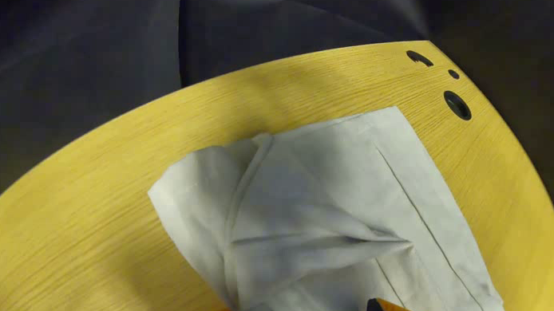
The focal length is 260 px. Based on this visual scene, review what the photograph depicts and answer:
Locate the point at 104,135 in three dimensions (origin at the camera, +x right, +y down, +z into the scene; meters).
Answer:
(-0.132, -0.023, 0.164)

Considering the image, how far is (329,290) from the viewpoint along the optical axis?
0.437ft

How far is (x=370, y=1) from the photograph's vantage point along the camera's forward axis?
0.343 m

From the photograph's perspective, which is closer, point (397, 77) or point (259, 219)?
point (259, 219)

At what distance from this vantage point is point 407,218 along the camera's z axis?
0.173 m

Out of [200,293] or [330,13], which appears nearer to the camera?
[200,293]

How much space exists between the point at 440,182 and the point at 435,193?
18 mm

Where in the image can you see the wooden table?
[66, 249]

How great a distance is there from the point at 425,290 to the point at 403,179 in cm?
10.6

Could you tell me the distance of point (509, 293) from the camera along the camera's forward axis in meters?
0.157

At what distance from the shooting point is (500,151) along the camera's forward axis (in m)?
0.270

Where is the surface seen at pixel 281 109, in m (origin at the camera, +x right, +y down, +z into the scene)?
(0.003, -0.042, 0.203)

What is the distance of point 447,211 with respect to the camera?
187mm

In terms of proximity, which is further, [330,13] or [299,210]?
[330,13]

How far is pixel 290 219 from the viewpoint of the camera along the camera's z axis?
0.150m

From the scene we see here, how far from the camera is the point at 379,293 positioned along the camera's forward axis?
5.35 inches

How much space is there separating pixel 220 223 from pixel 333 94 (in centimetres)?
16.0

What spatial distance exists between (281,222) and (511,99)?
0.430 metres
